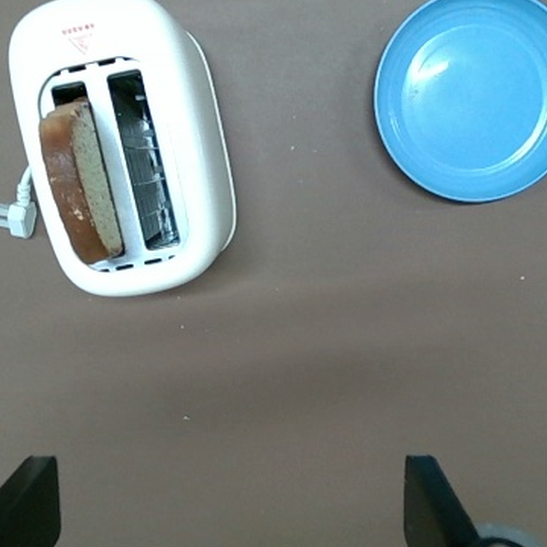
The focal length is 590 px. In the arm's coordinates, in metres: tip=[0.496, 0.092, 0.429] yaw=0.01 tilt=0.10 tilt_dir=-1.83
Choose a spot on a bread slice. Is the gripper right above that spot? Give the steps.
Bread slice: pixel (69, 132)
Where the gripper would land: (272, 229)
Error right in the image ≈ -0.119 m
Error up in the image ≈ 0.097 m
Image right, in the arm's axes = (cos(yaw), sin(yaw)) = (cos(0.01), sin(0.01)) = (1.000, 0.010)
Image up, in the arm's axes = (-sin(yaw), cos(yaw)) = (-0.010, 1.000)
Move = error right × image right + error up × image up = -0.119 × (1.000, 0.010) + 0.097 × (-0.010, 1.000) = (-0.120, 0.096) m
New position = tip + move = (0.496, 0.092) + (-0.120, 0.096) = (0.376, 0.188) m
Distance to move = √((-0.120)² + 0.096²) = 0.154 m
Lined up (within 0.02 m)? 0.154 ≥ 0.02, so no
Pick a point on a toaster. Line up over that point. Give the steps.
Toaster: pixel (108, 49)
Where the gripper would land: (272, 229)
Error right in the image ≈ -0.108 m
Error up in the image ≈ 0.155 m
Image right, in the arm's axes = (cos(yaw), sin(yaw)) = (cos(0.01), sin(0.01)) = (1.000, 0.010)
Image up, in the arm's axes = (-sin(yaw), cos(yaw)) = (-0.010, 1.000)
Move = error right × image right + error up × image up = -0.108 × (1.000, 0.010) + 0.155 × (-0.010, 1.000) = (-0.110, 0.154) m
New position = tip + move = (0.496, 0.092) + (-0.110, 0.154) = (0.386, 0.246) m
Distance to move = √((-0.110)² + 0.154²) = 0.189 m
Lined up to begin with (within 0.02 m)? 0.189 ≥ 0.02, so no
